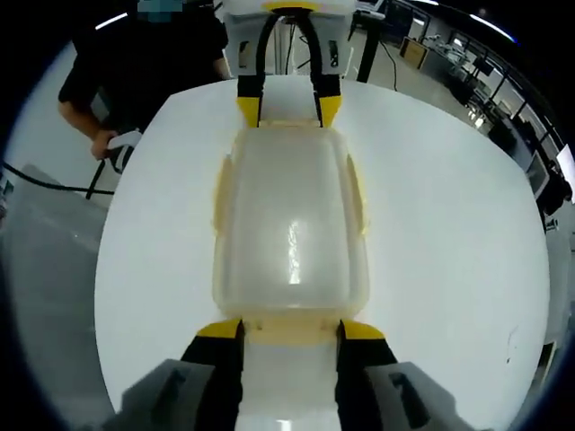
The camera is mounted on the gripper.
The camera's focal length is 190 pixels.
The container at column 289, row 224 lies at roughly 5.1 in from the camera.
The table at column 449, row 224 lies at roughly 5.9 in from the camera.
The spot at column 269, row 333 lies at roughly 4.2 in from the camera.
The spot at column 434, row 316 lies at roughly 4.7 in from the camera.
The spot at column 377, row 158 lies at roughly 6.8 in from the camera.
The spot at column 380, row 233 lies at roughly 5.7 in from the camera.
